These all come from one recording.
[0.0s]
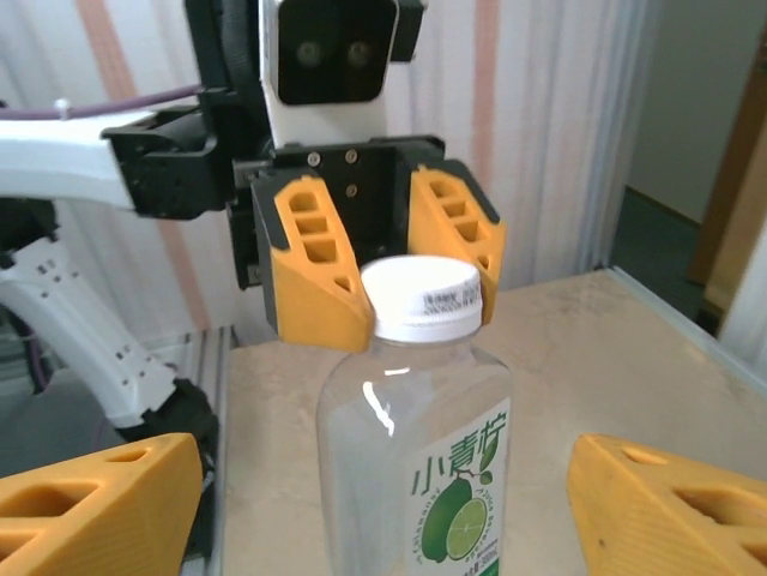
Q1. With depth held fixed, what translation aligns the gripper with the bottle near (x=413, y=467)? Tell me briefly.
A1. Just 0.4 inches right and 1.6 inches down.

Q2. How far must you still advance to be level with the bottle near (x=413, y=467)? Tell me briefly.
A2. 1.3 inches or so.

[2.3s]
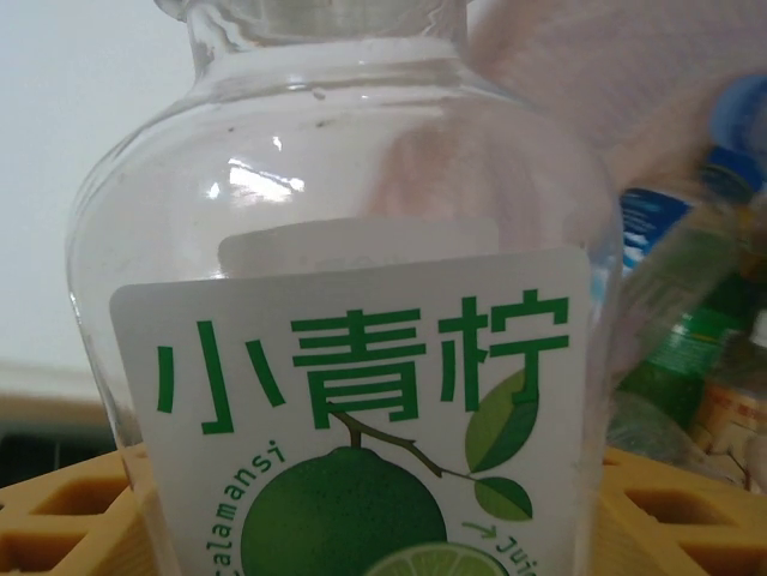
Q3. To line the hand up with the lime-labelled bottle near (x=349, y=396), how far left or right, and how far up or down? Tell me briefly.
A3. Move 0.2 inches left and 1.4 inches up to align with the lime-labelled bottle near (x=349, y=396).

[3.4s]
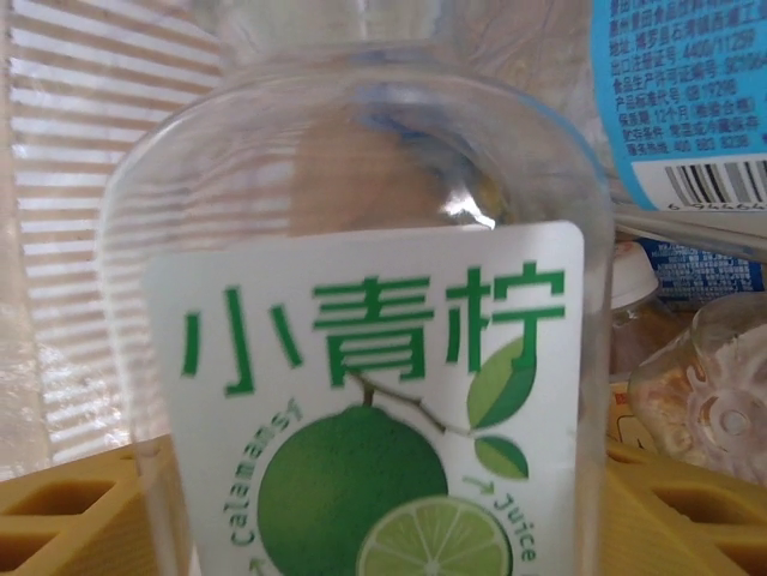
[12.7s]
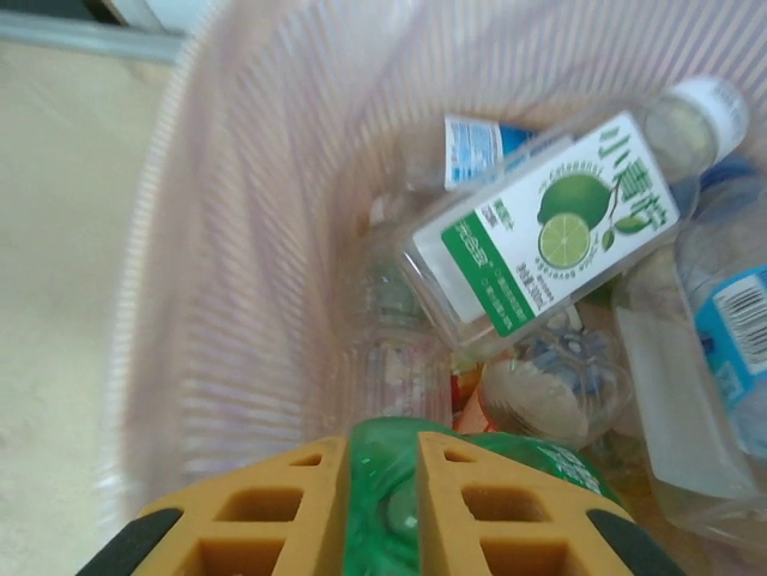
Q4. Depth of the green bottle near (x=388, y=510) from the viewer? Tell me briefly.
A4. Around 4.8 inches.

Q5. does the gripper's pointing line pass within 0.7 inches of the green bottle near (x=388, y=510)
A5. No

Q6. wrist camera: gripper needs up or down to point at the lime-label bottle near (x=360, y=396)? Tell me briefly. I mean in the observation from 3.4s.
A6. Looks like up.

